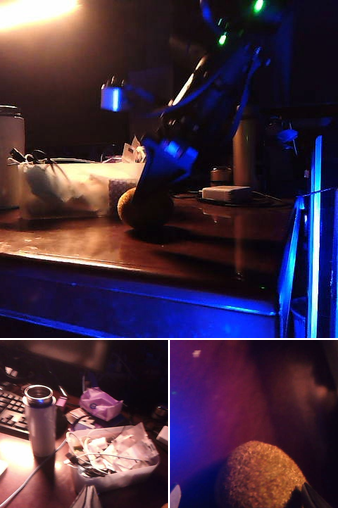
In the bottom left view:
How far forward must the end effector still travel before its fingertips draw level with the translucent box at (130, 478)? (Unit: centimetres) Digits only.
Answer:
22.7
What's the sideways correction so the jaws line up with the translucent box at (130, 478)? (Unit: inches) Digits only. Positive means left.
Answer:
-2.8
